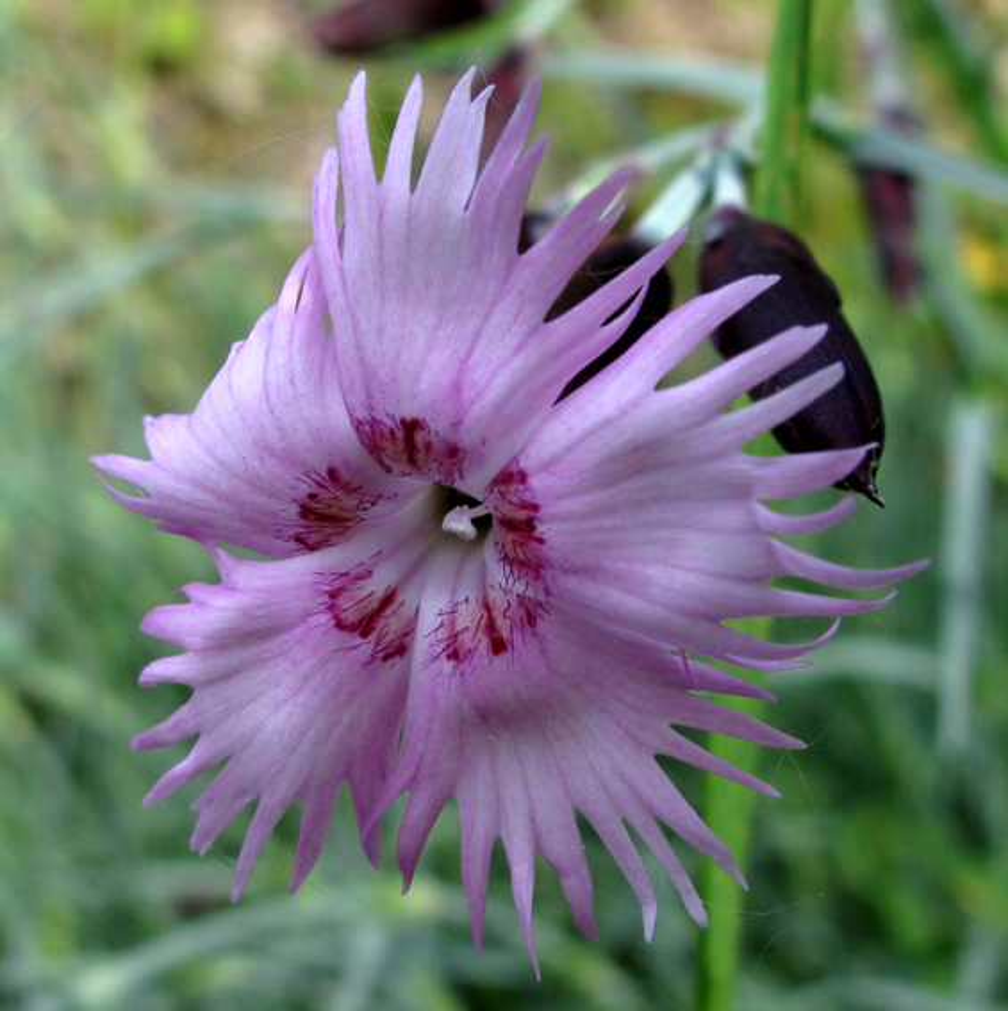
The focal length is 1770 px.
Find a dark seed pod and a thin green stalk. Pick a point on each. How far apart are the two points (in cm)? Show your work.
Dark seed pod: pixel (785, 311), depth ≈ 6.6 cm
Thin green stalk: pixel (735, 835), depth ≈ 7.1 cm
Difference across the image ≈ 2.1 cm
Depth difference = 7.1 - 6.6 = 0.5 cm
Straight-line distance = √(difference across the image² + depth difference²) = √(2.1² + 0.5²) = 2.2 cm
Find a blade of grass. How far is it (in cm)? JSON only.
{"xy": [964, 567], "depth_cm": 12.3}
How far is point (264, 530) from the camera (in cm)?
7.3
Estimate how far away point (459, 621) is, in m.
0.073
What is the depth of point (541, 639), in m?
0.070
